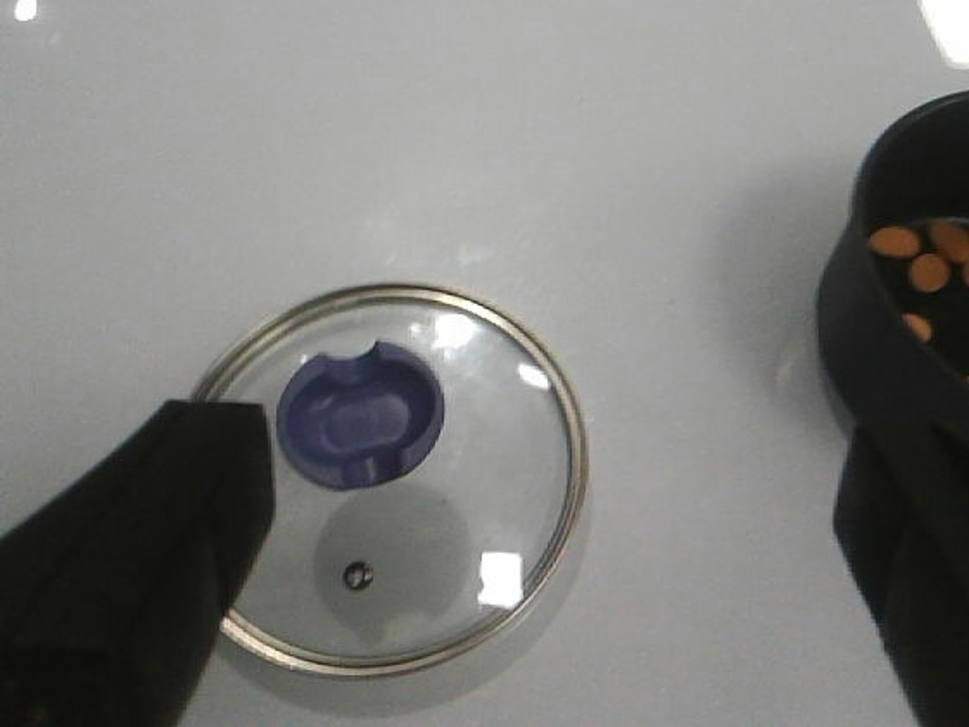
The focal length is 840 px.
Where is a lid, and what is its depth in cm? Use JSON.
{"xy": [427, 425], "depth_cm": 31.3}
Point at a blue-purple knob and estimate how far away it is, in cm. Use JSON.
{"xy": [358, 420], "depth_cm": 32.0}
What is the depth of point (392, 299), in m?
0.40
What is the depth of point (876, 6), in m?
0.52
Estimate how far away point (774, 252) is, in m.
0.42
